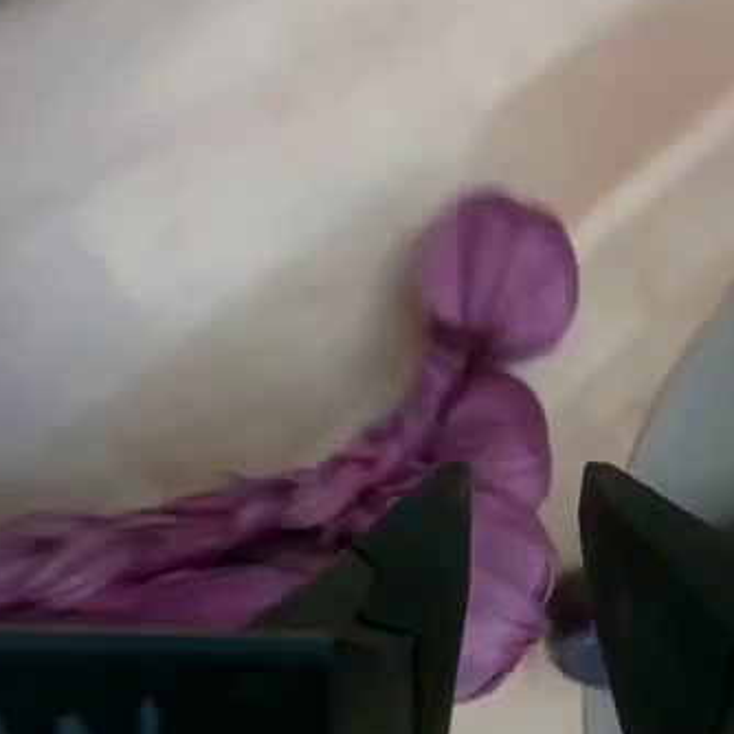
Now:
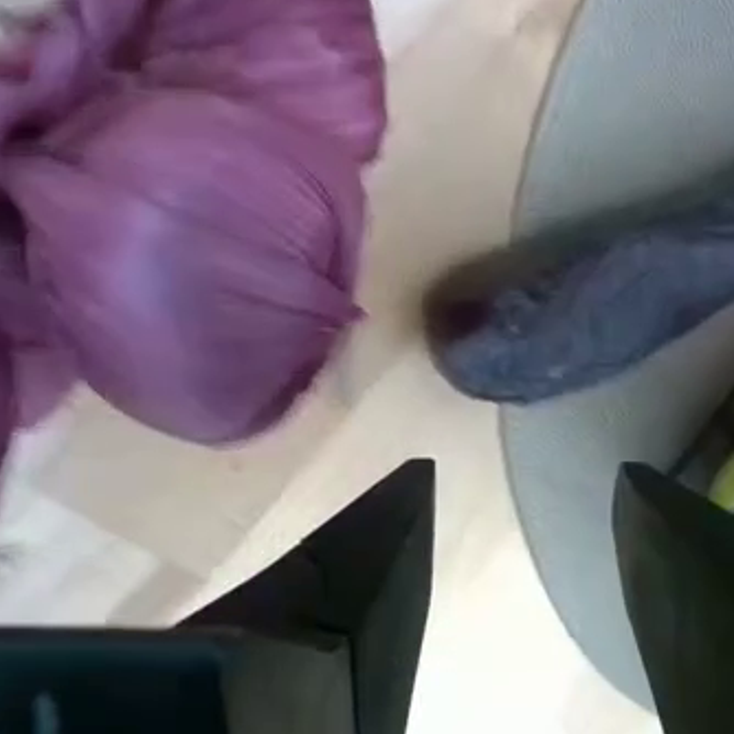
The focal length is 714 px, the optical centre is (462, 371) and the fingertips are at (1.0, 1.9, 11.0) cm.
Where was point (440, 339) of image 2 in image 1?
[552, 637]
